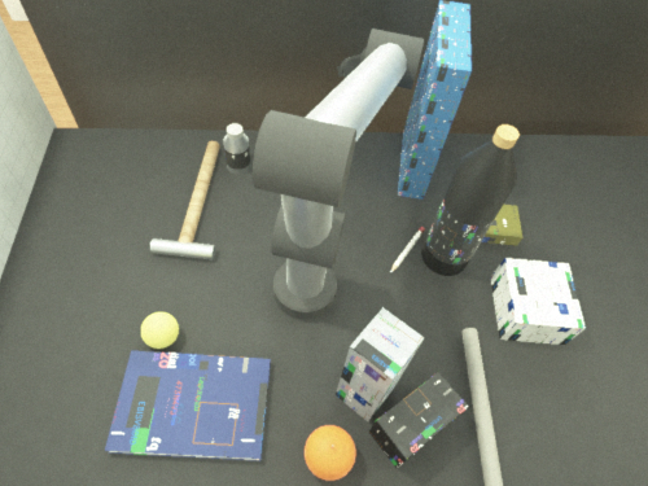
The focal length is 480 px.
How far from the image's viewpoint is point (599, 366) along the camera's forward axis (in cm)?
81.6

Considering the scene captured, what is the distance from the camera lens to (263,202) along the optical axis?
0.963 metres

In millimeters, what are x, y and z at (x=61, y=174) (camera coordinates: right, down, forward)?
(-525, -137, 968)

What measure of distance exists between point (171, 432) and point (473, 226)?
55.2 cm

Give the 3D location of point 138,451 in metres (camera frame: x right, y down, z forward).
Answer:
(-0.262, 0.294, 0.672)

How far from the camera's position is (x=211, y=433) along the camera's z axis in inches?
27.27

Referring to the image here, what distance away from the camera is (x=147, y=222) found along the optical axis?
0.917 meters

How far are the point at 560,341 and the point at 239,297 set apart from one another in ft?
1.825

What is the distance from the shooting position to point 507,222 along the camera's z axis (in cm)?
94.2

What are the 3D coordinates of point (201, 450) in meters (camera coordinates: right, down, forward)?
(-0.174, 0.295, 0.679)

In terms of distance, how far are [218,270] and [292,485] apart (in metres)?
0.380

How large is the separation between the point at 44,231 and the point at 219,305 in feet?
1.193

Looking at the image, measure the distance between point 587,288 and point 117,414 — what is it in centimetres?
83.7

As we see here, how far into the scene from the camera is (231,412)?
71.1 centimetres

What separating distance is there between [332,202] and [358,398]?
333mm

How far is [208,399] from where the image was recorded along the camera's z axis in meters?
0.719

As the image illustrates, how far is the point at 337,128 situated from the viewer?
48.7 centimetres

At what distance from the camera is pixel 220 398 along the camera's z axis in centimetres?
72.2
